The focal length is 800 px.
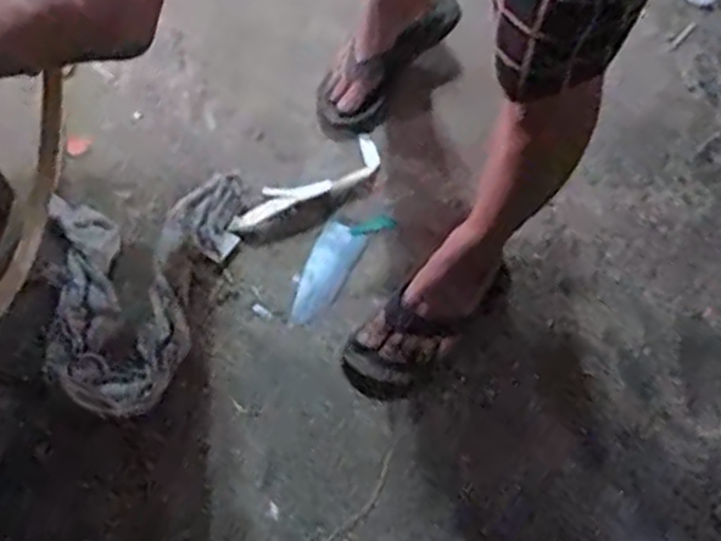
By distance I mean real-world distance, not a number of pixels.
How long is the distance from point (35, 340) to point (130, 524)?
267mm

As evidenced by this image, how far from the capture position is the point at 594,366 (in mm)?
1084

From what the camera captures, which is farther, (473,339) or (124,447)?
(473,339)

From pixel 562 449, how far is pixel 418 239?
1.107 ft

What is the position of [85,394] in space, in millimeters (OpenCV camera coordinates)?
(-346, 156, 989)

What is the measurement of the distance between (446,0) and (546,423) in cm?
63.5

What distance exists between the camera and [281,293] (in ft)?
3.577

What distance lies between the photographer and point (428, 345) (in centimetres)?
99.5

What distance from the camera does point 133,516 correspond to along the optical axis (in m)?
0.961

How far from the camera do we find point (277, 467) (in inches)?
38.75

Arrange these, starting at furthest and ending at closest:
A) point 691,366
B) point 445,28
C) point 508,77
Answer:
point 445,28
point 691,366
point 508,77

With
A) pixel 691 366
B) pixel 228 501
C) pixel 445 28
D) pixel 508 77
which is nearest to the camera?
pixel 508 77

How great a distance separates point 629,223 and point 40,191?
0.787 metres

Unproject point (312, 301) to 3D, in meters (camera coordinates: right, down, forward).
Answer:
(-0.066, 0.042, 1.084)

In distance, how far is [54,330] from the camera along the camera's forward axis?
3.376 ft

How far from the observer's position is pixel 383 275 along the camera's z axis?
1.097m

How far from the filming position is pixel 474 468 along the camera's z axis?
1.016m

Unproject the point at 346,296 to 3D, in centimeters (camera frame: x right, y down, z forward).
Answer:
(-1.9, 3.6, 108.9)

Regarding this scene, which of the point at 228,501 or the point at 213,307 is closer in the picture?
the point at 228,501

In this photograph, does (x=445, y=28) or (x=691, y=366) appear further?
(x=445, y=28)

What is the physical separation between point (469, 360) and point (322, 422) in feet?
0.733

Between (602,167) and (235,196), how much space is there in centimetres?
54.6

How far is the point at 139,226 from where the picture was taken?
1.122m
